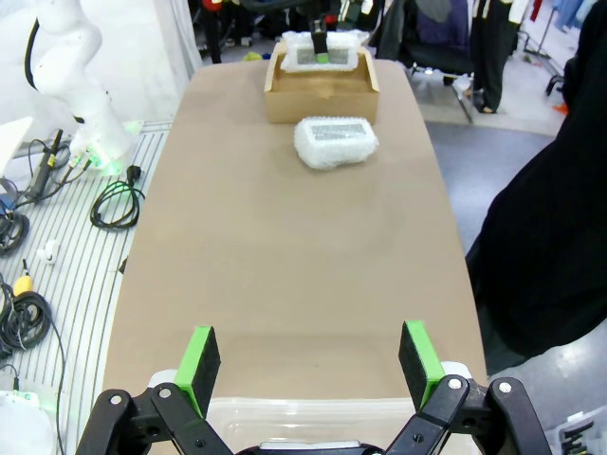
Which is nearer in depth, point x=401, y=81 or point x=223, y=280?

Point x=223, y=280

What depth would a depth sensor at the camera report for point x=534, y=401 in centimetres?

119.3 cm

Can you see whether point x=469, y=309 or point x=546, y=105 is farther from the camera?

Point x=546, y=105

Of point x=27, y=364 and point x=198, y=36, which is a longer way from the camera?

Point x=198, y=36

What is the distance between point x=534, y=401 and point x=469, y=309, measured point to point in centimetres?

122.3 cm

